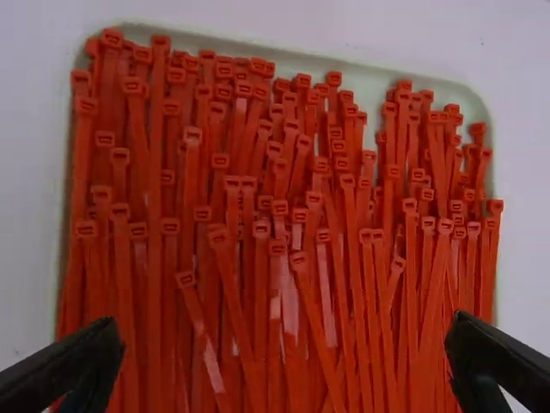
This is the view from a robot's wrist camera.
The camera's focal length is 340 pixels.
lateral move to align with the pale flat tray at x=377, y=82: Right 62 mm.
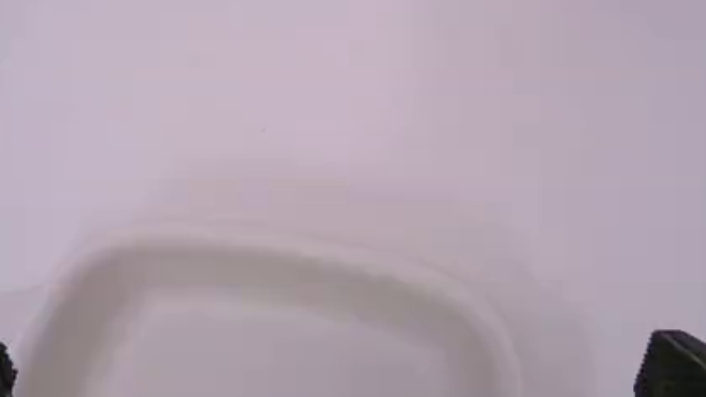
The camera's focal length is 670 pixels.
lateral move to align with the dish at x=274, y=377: Left 22 mm.
